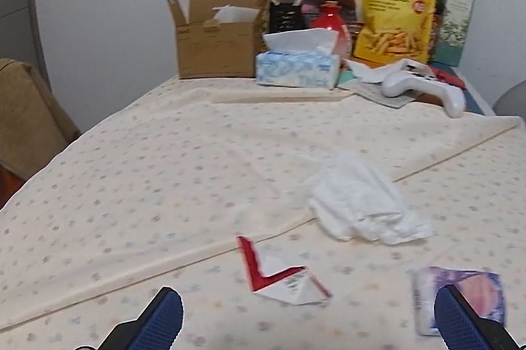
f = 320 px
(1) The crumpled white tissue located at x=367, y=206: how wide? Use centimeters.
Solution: Around 9.2 centimeters, I'd say.
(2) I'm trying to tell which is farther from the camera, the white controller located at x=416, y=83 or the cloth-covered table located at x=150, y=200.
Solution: The white controller, by depth.
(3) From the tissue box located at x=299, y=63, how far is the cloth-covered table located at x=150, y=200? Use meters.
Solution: Roughly 0.344 meters.
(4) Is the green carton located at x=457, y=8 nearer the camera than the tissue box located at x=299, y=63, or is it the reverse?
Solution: That would be the tissue box.
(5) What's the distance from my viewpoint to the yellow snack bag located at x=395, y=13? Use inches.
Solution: I'd say 25.7 inches.
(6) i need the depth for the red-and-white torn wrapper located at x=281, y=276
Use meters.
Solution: It's about 0.241 meters away.
